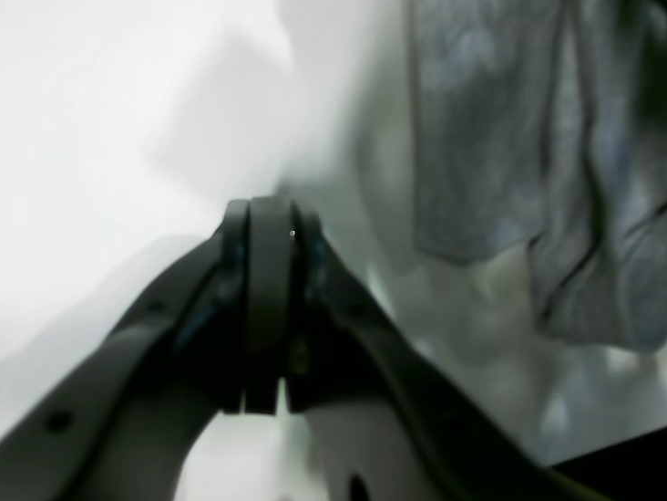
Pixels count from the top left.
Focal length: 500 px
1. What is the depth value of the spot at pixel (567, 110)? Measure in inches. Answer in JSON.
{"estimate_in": 8.1}
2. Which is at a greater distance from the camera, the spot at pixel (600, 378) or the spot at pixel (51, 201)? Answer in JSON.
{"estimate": "spot at pixel (600, 378)"}
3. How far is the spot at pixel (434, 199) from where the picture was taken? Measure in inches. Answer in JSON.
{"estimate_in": 7.5}
